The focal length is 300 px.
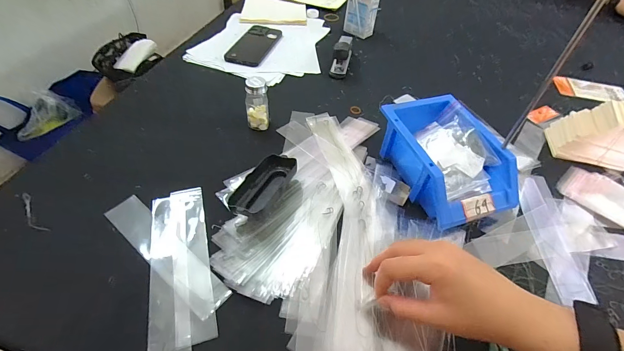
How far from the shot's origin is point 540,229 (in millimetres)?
413

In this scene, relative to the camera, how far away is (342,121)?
0.524m

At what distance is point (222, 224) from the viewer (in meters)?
0.378

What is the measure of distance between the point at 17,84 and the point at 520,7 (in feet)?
5.199

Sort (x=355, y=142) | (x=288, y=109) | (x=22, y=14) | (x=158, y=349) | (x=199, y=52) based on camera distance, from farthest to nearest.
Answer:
(x=22, y=14) > (x=199, y=52) > (x=288, y=109) > (x=355, y=142) > (x=158, y=349)

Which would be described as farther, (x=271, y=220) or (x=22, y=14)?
(x=22, y=14)

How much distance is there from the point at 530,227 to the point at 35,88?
1346mm

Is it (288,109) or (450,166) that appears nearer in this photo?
(450,166)

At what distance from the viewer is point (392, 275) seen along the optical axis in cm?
28.6

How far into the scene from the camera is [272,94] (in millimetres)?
569

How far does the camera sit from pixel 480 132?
41.9cm

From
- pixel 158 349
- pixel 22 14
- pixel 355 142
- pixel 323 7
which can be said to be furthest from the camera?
pixel 22 14

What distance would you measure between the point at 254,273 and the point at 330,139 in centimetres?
24.2

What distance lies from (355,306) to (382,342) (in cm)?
4.2

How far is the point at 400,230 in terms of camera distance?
38.9cm

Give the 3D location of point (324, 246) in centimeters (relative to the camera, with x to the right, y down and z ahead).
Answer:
(1.5, 8.6, 36.8)

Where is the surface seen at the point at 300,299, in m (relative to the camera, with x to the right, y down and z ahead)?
(-0.012, 0.133, 0.326)

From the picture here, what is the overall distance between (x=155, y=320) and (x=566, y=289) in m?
0.460

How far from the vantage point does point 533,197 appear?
17.62 inches

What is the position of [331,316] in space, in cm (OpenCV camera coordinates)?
(2.0, 14.9, 32.1)

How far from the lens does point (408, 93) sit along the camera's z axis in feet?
1.938

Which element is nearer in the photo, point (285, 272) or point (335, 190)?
point (285, 272)

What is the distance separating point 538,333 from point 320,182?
27.1cm
